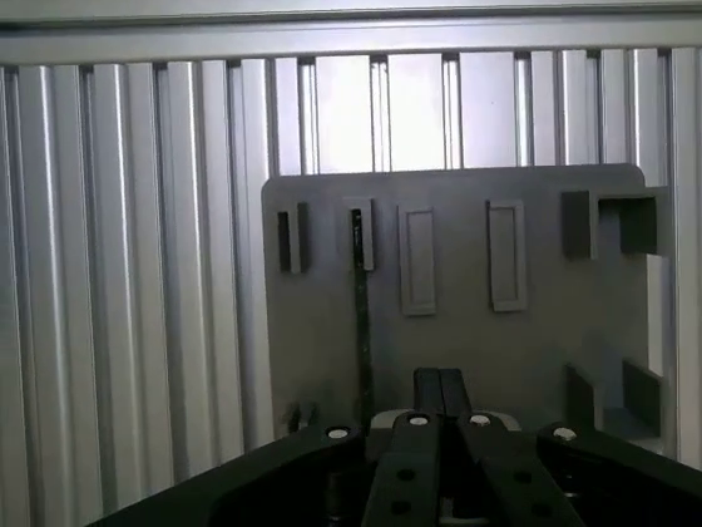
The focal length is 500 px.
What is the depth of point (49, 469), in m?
0.267
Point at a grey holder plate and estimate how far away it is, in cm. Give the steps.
Pixel: (508, 272)
Endpoints: (269, 306), (646, 293)
Size in pixels = sqrt((646 - 269)**2 + (306 - 293)**2) = 377 px
True size ~ 20.6 cm
Depth = focal length * true size / size in pixels = 500 * 20.6 / 377 = 27.3 cm
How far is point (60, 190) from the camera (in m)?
0.266
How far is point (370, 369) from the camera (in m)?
0.266
